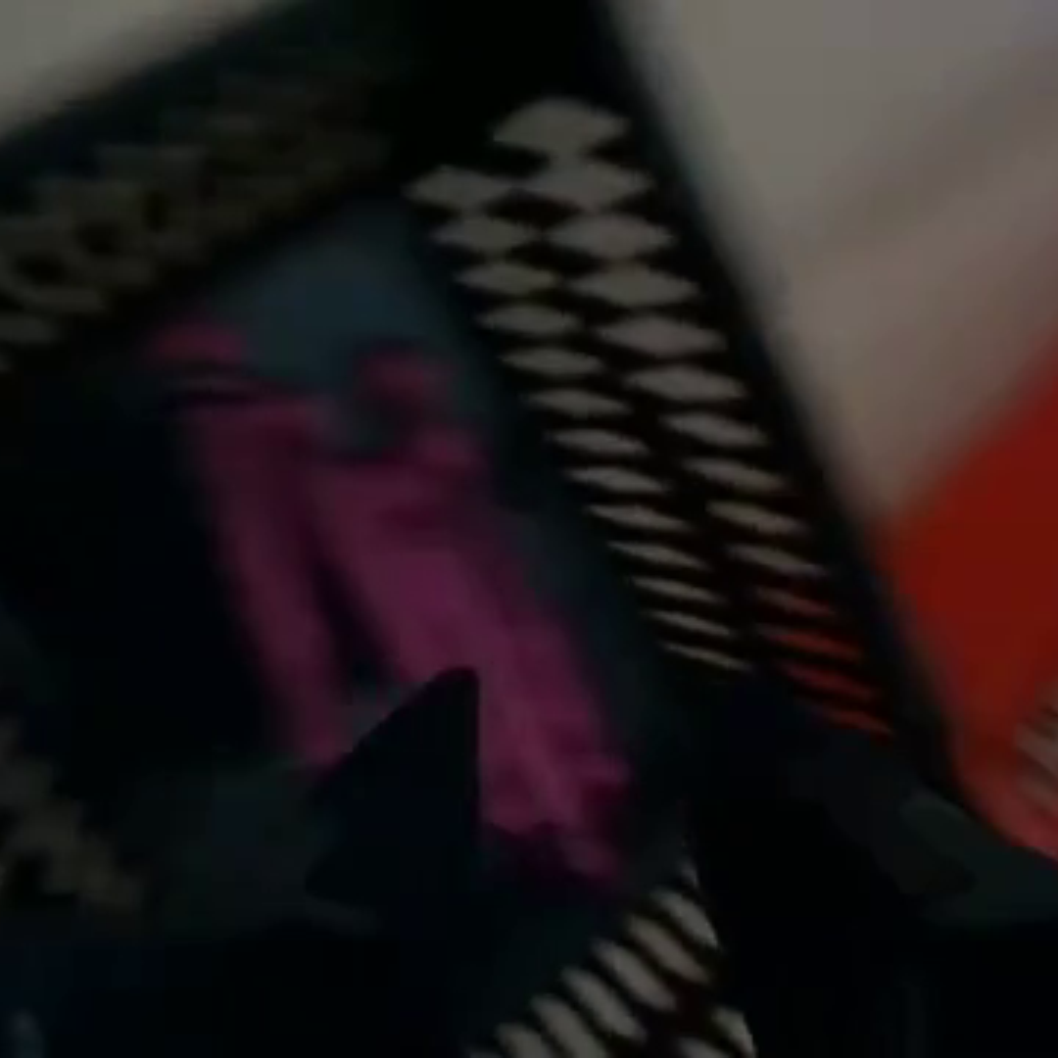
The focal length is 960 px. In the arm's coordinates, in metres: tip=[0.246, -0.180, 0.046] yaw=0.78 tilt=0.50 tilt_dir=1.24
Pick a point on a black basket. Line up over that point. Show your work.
Black basket: at (289, 559)
Going straight down, the gripper lands at: (430, 619)
Offset right in the image ≈ -0.022 m
Offset up in the image ≈ 0.010 m
Image right, in the arm's axes = (cos(yaw), sin(yaw)) = (cos(0.78), sin(0.78)) = (0.711, 0.703)
Image up, in the arm's axes = (-sin(yaw), cos(yaw)) = (-0.703, 0.711)
Move = offset right · image right + offset up · image up = -0.022 · (0.711, 0.703) + 0.010 · (-0.703, 0.711) = (-0.023, -0.008) m
New position = tip + move = (0.246, -0.180) + (-0.023, -0.008) = (0.223, -0.188) m
Distance to move = √((-0.023)² + (-0.008)²) = 0.024 m
Lined up before moving (within 0.02 m)? 0.024 ≥ 0.02, so no
